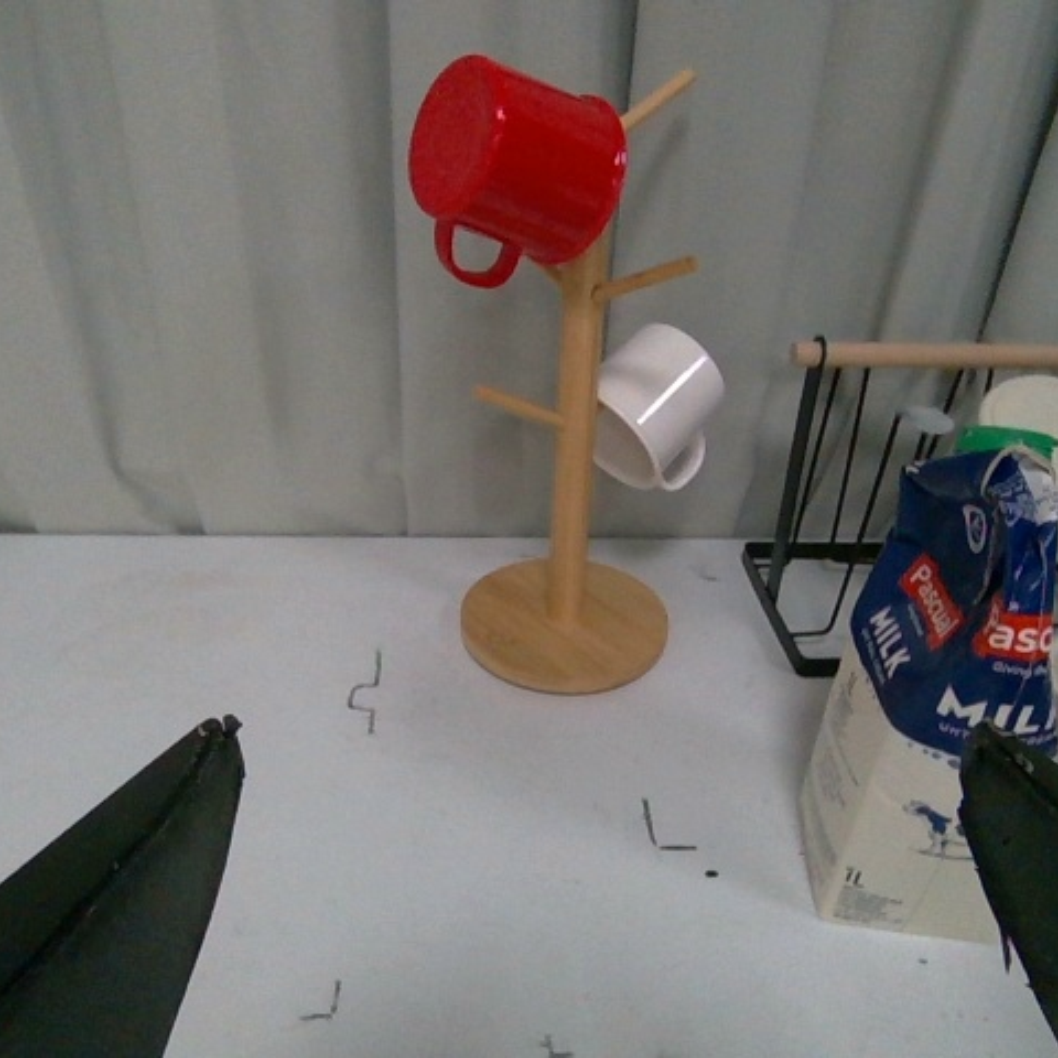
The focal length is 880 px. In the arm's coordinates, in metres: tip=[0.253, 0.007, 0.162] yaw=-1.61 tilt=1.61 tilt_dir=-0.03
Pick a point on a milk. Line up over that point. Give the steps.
Milk: at (929, 695)
Spot straight below the gripper: below the image
Error right in the image: about 0.138 m
Error up in the image: about 0.159 m
Image right, in the arm's axes = (cos(yaw), sin(yaw)) = (cos(-1.61), sin(-1.61)) = (-0.039, -0.999)
Image up, in the arm's axes = (-sin(yaw), cos(yaw)) = (0.999, -0.039)
Move = error right * image right + error up * image up = 0.138 * (-0.039, -0.999) + 0.159 * (0.999, -0.039) = (0.153, -0.144) m
New position = tip + move = (0.253, 0.007) + (0.153, -0.144) = (0.406, -0.137) m
Distance to move = sqrt(0.153^2 + (-0.144)^2) = 0.210 m
Lined up already (within 0.02 m)? 0.210 >= 0.02, so no
